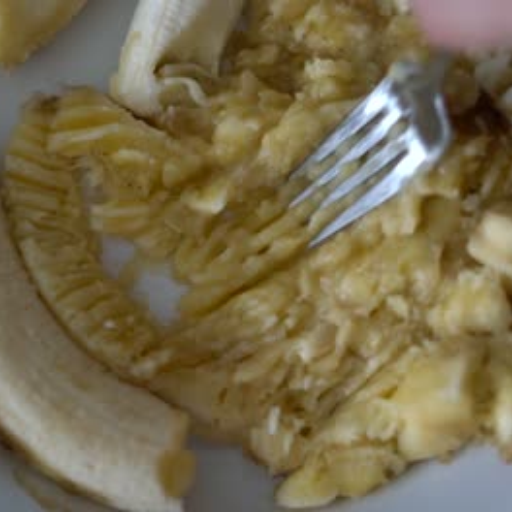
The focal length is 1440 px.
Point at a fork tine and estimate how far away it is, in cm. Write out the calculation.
Position in the image: (375, 194)
Endpoints: (311, 247), (423, 158)
Apparent span = sqrt((423 - 311)**2 + (247 - 158)**2) = 143 px
Real span ~ 3.9 cm
Distance = focal length * real span / apparent span = 1440 * 3.9 / 143 = 39.3 cm
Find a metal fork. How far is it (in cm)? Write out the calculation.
Position in the image: (379, 144)
Endpoints: (309, 245), (448, 57)
Apparent span = sqrt((448 - 309)**2 + (245 - 57)**2) = 234 px
Real span ~ 6.3 cm
Distance = focal length * real span / apparent span = 1440 * 6.3 / 234 = 38.8 cm
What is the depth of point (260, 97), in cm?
41.9
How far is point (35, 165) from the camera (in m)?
0.416
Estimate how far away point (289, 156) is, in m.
0.410
